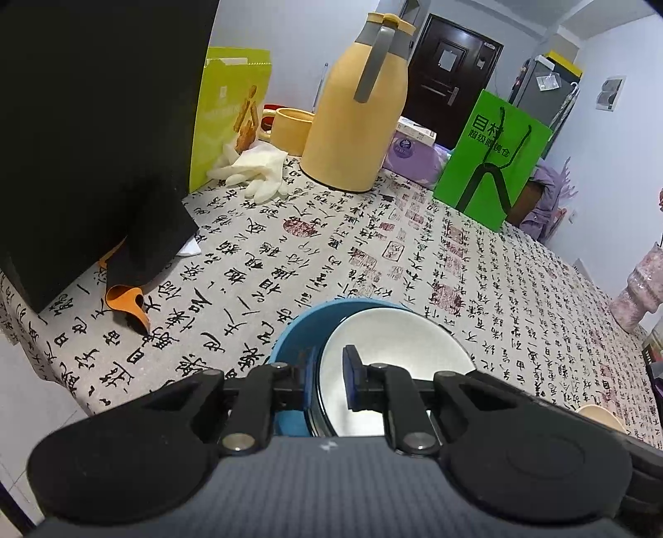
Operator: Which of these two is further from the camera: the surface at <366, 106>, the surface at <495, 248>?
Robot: surface at <495, 248>
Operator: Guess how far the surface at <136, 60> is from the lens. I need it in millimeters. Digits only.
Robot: 182
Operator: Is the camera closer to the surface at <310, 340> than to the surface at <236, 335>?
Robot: Yes.
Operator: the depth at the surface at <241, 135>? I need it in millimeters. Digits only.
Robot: 455
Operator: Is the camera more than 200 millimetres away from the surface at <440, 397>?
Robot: No.
